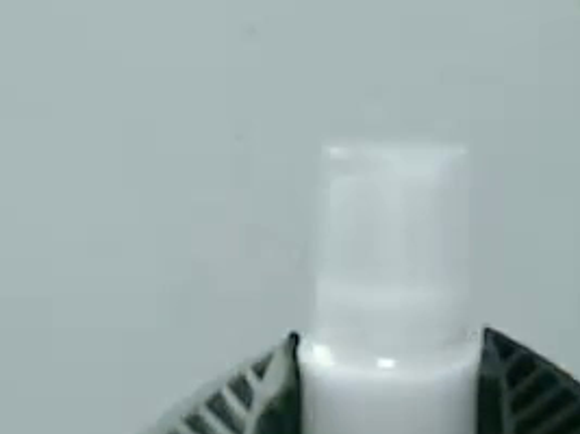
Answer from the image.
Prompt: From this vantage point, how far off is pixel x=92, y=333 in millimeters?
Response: 539 millimeters from the camera.

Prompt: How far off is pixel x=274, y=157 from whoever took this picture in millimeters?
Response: The camera is 510 millimeters from pixel x=274, y=157.

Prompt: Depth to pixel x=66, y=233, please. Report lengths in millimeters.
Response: It's about 523 millimeters away.

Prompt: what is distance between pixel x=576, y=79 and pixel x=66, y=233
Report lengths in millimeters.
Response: Close to 275 millimeters.

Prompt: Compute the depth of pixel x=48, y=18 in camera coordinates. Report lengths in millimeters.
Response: That's 487 millimeters.

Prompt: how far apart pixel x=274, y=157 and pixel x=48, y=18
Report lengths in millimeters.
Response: Around 126 millimeters, point to point.

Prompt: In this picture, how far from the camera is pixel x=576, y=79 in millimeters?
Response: It's 495 millimeters away.

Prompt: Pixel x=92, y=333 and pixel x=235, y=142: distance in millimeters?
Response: I get 128 millimeters.

